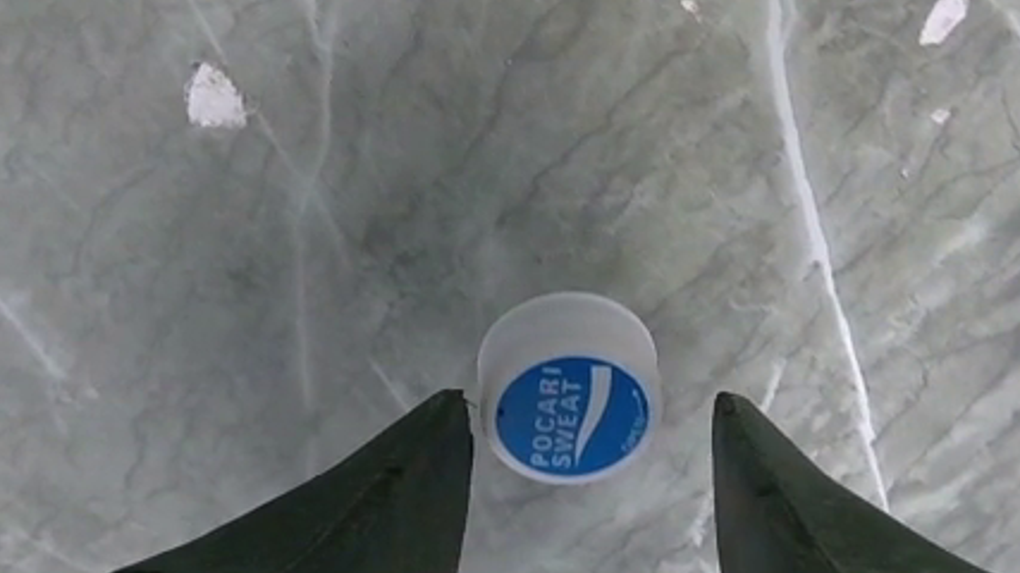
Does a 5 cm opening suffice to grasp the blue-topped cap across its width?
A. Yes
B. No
A
